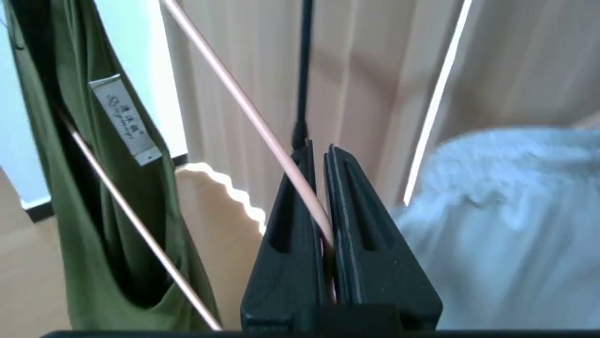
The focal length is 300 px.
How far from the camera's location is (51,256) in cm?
130.6

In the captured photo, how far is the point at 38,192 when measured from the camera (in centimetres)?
141.5

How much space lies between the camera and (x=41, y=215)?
146.1 cm

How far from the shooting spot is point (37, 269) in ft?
4.128

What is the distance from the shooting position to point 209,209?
1454 mm

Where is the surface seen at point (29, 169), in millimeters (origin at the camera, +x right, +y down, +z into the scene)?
(-1191, -1, 1336)

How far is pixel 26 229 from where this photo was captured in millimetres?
1417

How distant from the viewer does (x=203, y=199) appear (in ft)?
4.935

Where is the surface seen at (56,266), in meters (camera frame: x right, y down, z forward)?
(-1.021, 0.408, 1.275)

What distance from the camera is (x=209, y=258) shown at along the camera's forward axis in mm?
1259

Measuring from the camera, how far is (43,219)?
146.7 centimetres
